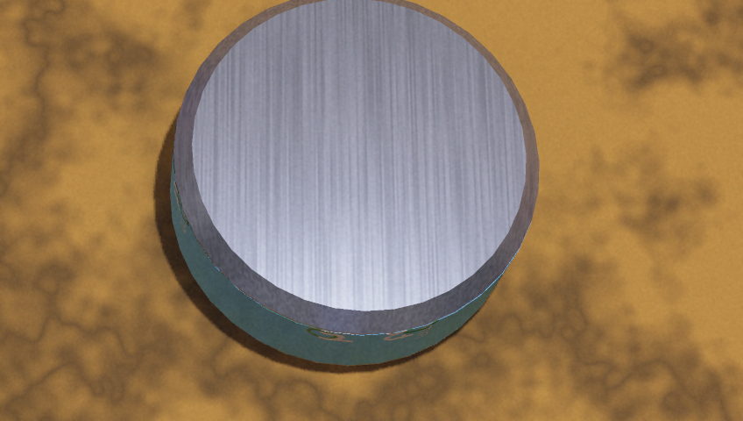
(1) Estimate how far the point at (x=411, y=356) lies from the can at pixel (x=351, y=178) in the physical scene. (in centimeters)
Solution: 5.1 cm
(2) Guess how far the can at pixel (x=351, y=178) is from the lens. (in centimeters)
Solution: 39.9 cm
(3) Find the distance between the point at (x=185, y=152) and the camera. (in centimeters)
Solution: 39.8 cm
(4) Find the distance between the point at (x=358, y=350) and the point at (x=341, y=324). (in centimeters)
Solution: 1.6 cm
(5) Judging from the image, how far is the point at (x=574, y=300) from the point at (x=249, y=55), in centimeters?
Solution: 10.1 cm
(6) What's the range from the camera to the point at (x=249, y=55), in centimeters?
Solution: 40.7 cm
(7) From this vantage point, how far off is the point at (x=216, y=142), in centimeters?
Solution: 39.8 cm
